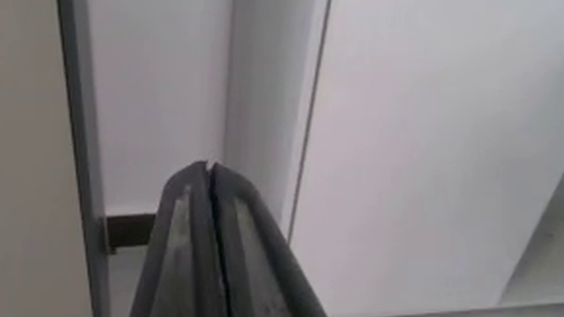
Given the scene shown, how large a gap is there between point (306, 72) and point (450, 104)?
8.7 cm

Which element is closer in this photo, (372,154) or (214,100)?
(372,154)

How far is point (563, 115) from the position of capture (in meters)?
0.41

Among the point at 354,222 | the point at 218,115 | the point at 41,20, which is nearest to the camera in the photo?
the point at 41,20

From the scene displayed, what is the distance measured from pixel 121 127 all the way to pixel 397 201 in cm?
26.2

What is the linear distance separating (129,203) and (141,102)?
0.11 metres

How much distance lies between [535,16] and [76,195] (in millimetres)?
264

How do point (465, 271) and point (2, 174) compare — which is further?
point (465, 271)

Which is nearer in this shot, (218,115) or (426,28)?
(426,28)

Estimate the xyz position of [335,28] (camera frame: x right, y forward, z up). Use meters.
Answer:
(0.025, 0.336, 0.065)

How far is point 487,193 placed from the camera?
432 mm

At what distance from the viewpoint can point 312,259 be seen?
17.28 inches

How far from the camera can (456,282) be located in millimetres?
484

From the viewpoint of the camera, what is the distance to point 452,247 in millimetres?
458

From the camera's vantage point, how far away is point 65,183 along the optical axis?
35.4cm

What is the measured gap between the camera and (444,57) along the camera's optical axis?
0.36m

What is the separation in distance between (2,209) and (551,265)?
17.36 inches

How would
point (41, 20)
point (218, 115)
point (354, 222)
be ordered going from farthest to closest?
1. point (218, 115)
2. point (354, 222)
3. point (41, 20)

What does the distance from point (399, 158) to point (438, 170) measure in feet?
0.09

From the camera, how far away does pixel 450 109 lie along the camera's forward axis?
383mm

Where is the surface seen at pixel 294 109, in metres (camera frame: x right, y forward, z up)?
(0.006, 0.370, 0.027)

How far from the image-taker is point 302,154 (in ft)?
1.26

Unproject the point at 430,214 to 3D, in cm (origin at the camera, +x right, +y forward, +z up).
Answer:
(9.4, 43.3, -3.8)
